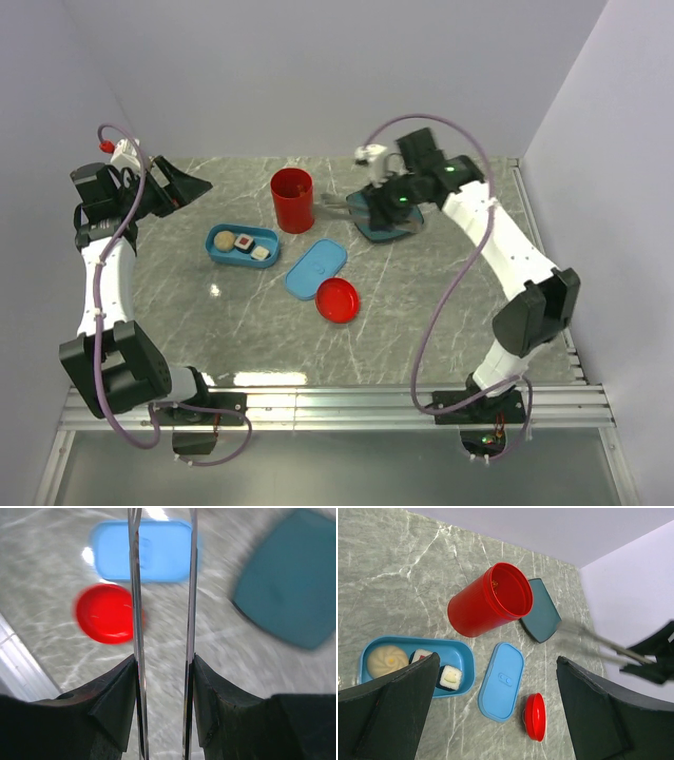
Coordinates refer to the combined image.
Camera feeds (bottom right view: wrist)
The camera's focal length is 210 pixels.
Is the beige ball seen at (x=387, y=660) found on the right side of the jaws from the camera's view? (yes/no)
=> no
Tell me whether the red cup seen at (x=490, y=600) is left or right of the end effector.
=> left
